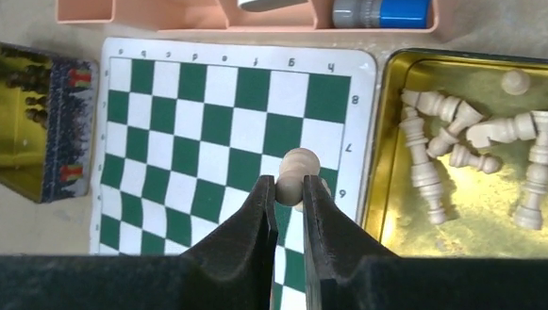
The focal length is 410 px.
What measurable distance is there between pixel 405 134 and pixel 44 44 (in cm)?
49.4

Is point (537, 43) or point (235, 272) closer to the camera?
point (235, 272)

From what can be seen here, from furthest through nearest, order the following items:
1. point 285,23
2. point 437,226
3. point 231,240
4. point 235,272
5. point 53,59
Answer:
1. point 53,59
2. point 285,23
3. point 437,226
4. point 231,240
5. point 235,272

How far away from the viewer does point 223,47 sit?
1.242ft

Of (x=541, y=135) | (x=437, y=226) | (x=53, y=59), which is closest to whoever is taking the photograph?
(x=541, y=135)

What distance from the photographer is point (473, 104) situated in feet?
0.859

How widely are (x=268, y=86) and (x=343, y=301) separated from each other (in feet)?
1.041

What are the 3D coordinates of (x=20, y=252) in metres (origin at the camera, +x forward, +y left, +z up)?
(0.619, 0.371, -0.142)

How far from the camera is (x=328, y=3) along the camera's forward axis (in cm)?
28.7

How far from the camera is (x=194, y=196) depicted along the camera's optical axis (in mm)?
411

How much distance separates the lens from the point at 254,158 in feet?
1.207

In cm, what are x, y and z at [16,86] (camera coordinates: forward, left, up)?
(55.2, 34.0, 9.1)

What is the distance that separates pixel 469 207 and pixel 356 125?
3.90 inches

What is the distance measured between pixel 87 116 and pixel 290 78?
27.4 cm

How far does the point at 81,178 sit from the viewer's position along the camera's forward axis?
501mm

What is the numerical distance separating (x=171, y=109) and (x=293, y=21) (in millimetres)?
174

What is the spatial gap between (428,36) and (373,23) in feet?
0.125

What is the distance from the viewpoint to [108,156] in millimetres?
483

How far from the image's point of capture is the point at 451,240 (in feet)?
0.911

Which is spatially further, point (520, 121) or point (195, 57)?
point (195, 57)

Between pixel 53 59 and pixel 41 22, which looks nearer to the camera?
pixel 53 59

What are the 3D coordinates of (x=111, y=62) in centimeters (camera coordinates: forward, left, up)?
(46.9, 18.3, 10.5)

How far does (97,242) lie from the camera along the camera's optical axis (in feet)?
1.662
